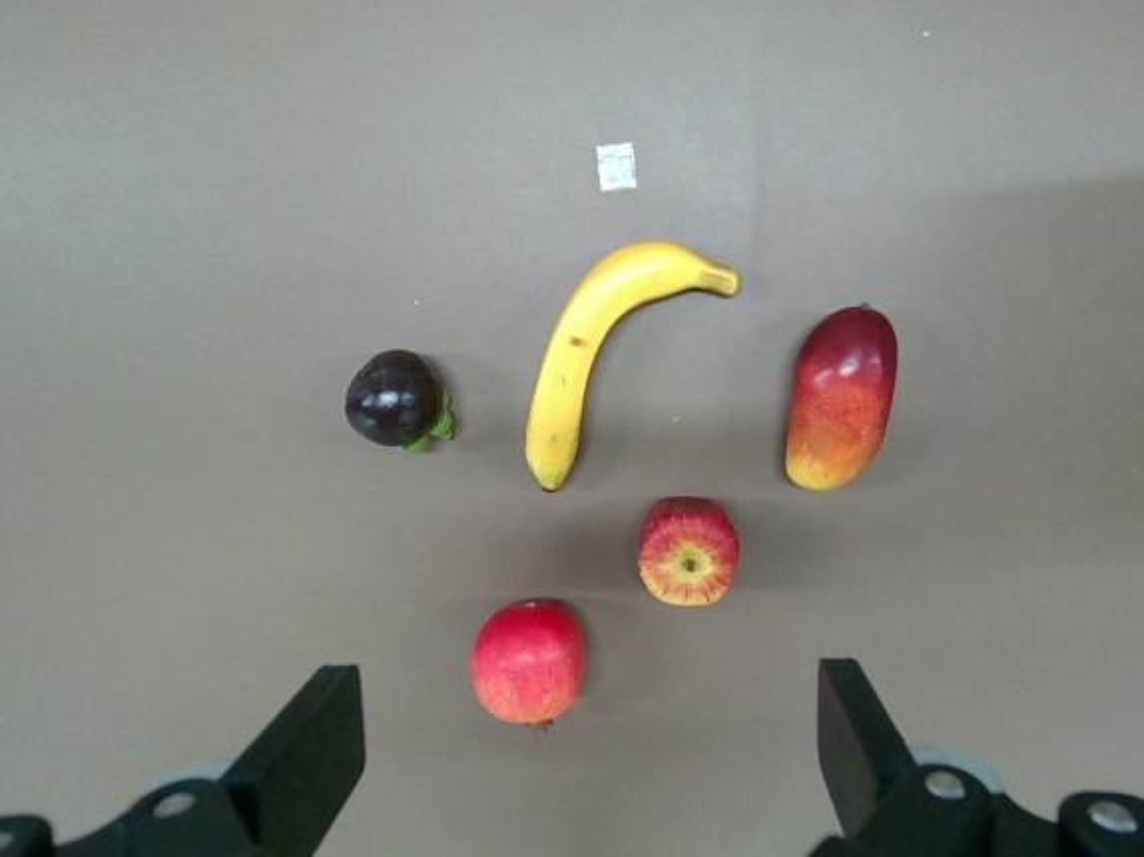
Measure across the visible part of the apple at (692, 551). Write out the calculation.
True size ≈ 6.3 cm
Edge pixels: (638, 551), (738, 551)
Size in pixels = 738 − 638 = 100 px
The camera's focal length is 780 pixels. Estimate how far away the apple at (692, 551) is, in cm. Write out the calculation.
Distance = focal length × true size / size in pixels = 780 × 6.3 / 100 = 49.1 cm
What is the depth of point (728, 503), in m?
0.542
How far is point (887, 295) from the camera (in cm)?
51.8
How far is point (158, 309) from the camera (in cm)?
53.1
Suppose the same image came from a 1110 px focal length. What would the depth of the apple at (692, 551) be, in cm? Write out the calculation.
Distance = focal length × true size / size in pixels = 1110 × 6.3 / 100 = 69.9 cm
